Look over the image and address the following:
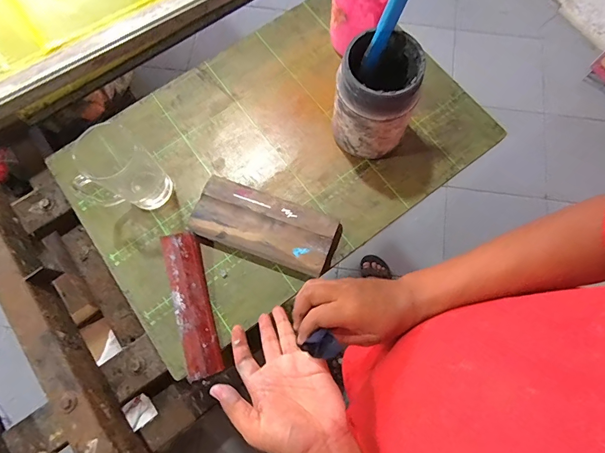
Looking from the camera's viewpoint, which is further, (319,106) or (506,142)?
(506,142)

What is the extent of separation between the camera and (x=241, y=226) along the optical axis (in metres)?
0.53

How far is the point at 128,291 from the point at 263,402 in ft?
0.94

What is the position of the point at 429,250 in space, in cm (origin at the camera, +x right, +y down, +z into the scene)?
(50.5, 9.6, 147.6)

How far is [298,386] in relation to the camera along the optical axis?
36.8cm

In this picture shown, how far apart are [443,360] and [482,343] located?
0.122 feet

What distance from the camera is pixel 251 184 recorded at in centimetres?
56.6

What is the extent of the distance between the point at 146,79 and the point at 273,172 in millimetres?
1221

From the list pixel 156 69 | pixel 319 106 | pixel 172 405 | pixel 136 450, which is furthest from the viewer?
pixel 156 69

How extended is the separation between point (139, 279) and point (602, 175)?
185.3 centimetres

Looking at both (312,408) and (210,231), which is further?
(210,231)

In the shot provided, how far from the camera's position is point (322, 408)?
0.34 metres

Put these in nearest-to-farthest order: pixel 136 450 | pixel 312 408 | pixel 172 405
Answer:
pixel 312 408, pixel 136 450, pixel 172 405

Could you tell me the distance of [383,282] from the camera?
0.41 m

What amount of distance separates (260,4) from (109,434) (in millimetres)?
1775

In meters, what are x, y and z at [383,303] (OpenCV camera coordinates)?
(0.082, 0.078, 0.376)

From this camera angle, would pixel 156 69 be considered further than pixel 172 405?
Yes

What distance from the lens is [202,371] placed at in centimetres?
48.8

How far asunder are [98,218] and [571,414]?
58.8 cm

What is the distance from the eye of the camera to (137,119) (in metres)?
0.60

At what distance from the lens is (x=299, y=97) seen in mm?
604

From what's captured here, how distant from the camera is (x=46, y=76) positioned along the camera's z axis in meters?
0.57

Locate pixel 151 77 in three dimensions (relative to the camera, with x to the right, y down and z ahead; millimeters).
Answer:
(-607, -602, 1521)
